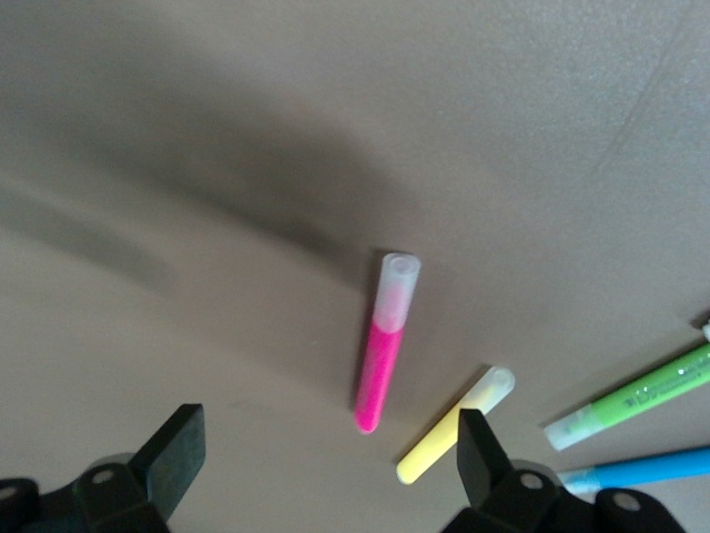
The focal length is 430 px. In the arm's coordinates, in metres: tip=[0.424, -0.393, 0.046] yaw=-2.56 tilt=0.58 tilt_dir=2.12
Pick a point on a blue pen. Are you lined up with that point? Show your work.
Blue pen: pixel (673, 465)
Where the gripper would land: (338, 324)
Offset right in the picture ≈ 0.230 m
Offset up in the picture ≈ -0.147 m
Picture right, in the arm's axes = (cos(yaw), sin(yaw)) = (cos(-2.56), sin(-2.56)) = (-0.836, -0.549)
Picture up, in the arm's axes = (-sin(yaw), cos(yaw)) = (0.549, -0.836)
Move = offset right × picture right + offset up × picture up = 0.230 × (-0.836, -0.549) + (-0.147) × (0.549, -0.836) = (-0.273, -0.003) m
Goal = tip + move = (0.424, -0.393) + (-0.273, -0.003) = (0.151, -0.396) m
Length of the move = √((-0.273)² + (-0.003)²) = 0.273 m
Lined up (within 0.02 m)? 0.273 ≥ 0.02, so no
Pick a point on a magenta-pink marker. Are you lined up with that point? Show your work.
Magenta-pink marker: pixel (401, 267)
Where the gripper would land: (338, 324)
Offset right in the picture ≈ 0.027 m
Offset up in the picture ≈ 0.042 m
Picture right, in the arm's axes = (cos(yaw), sin(yaw)) = (cos(-2.56), sin(-2.56)) = (-0.836, -0.549)
Picture up, in the arm's axes = (-sin(yaw), cos(yaw)) = (0.549, -0.836)
Move = offset right × picture right + offset up × picture up = 0.027 × (-0.836, -0.549) + 0.042 × (0.549, -0.836) = (0.000, -0.050) m
Goal = tip + move = (0.424, -0.393) + (0.000, -0.050) = (0.424, -0.443) m
Length of the move = √(0.000² + (-0.050)²) = 0.050 m
Lined up (within 0.02 m)? 0.050 ≥ 0.02, so no
